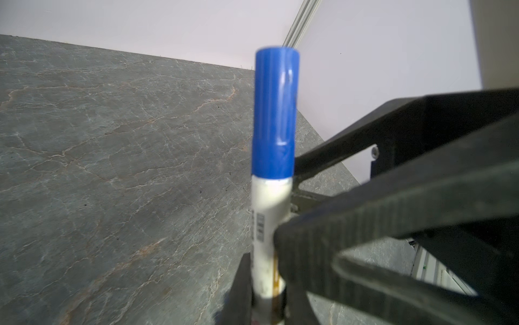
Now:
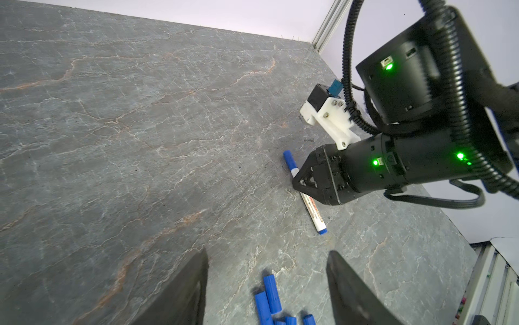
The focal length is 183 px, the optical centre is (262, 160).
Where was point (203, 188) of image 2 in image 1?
[161, 217]
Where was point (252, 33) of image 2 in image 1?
[213, 64]
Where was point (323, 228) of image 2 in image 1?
hidden
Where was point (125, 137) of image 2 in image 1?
[73, 171]
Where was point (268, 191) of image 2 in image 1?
[229, 213]
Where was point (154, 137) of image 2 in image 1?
[107, 168]
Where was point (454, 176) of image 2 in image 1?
moved
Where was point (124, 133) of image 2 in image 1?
[72, 167]
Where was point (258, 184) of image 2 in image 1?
[219, 207]
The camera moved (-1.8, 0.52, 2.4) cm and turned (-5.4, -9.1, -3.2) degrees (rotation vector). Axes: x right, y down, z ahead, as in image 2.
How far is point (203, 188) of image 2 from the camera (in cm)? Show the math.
Match in image 1: (161, 217)
Lens distortion: small
Corrected for the turn = (161, 217) rotated by (5.4, 9.1, 3.2) degrees = (196, 191)
Parallax in x = 196 - 203 = -7 px, too small to triangulate
Depth by eye: about 24.8 cm
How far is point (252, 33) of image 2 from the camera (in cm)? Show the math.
Match in image 1: (213, 64)
Lens distortion: small, but non-square pixels can throw off triangulation
Depth by eye: about 51.6 cm
